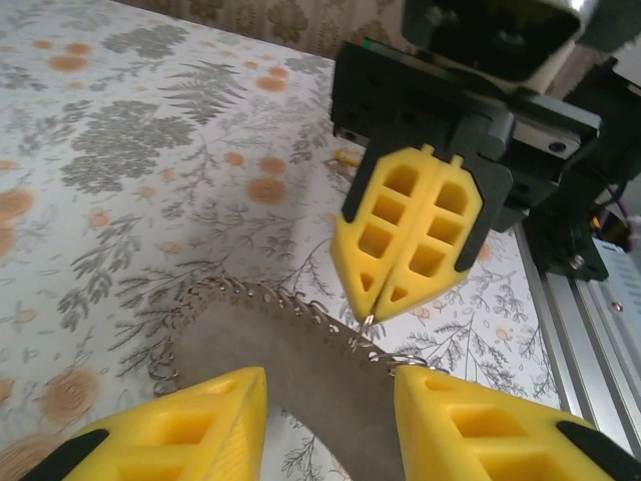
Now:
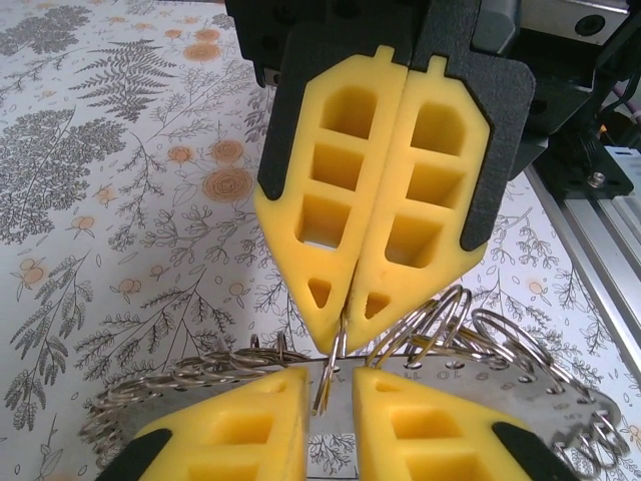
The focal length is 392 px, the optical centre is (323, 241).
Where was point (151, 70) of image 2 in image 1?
[226, 89]
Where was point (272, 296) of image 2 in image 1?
[282, 283]
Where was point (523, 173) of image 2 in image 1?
[514, 242]
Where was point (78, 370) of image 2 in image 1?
[117, 298]
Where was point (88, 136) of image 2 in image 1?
[165, 128]
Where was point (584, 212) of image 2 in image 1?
[560, 286]
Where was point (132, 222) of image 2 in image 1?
[184, 201]
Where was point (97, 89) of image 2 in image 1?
[180, 94]
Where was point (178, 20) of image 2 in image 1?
[257, 55]
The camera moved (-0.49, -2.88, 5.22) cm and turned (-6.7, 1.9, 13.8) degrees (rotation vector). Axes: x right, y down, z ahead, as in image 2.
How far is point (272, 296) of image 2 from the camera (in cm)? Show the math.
Same point in image 1: (282, 283)
Lens distortion: small
Without the rotation = (282, 283) rotated by (6.7, -1.9, -13.8) degrees = (275, 248)
Shift in y = 248 − 296 = -48 px
Pixels from centre = 248 − 241 = 7 px
Depth = (focal length × move down − pixels from centre × move ahead) / shift = (392 × (-2.88) − 7 × 5.22) / (-48) = (-1128.96 − 36.54) / (-48) = -1165.5 / (-48) = 24.3 cm
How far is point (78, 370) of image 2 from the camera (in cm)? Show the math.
Same point in image 1: (117, 298)
Lens distortion: small
Without the rotation = (117, 298) rotated by (6.7, -1.9, -13.8) degrees = (118, 302)
Shift in y = 302 − 370 = -68 px
Pixels from centre = 302 − 241 = 61 px
Depth = (focal length × move down − pixels from centre × move ahead) / shift = (392 × (-2.88) − 61 × 5.22) / (-68) = (-1128.96 − 318.42) / (-68) = -1447.38 / (-68) = 21.3 cm
